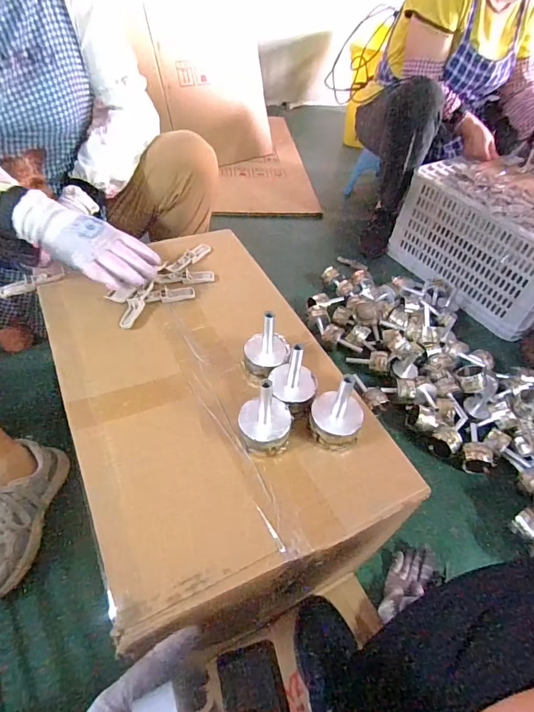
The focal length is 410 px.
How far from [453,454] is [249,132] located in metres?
1.622

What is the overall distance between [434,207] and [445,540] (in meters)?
0.968

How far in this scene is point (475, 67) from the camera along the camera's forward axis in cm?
125.7

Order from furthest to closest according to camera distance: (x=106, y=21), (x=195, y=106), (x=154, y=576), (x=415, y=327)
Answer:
(x=195, y=106) → (x=415, y=327) → (x=106, y=21) → (x=154, y=576)

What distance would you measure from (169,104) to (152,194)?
1.081 m

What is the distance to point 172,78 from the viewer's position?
1600 millimetres

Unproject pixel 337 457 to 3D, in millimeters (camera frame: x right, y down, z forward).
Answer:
(86, 123, 502)

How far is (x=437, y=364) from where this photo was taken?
1.060 m

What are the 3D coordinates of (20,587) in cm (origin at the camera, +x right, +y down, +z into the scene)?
(-40.0, 37.5, 67.2)

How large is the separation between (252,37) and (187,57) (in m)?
0.356

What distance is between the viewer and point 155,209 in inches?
33.07

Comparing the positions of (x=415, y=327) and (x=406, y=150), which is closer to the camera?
(x=415, y=327)

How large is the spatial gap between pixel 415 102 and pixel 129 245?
104.0 cm

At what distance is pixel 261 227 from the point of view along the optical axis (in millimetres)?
1539

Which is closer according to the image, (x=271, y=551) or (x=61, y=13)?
(x=271, y=551)

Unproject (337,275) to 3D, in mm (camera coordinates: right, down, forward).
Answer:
(217, -249, 1275)

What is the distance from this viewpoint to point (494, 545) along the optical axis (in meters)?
0.793

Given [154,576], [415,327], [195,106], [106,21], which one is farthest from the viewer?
[195,106]

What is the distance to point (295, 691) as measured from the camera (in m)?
0.628

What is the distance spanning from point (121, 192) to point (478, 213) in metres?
0.971

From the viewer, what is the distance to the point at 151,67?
60.71 inches

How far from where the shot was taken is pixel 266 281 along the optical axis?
2.335 ft

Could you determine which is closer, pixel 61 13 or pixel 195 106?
pixel 61 13
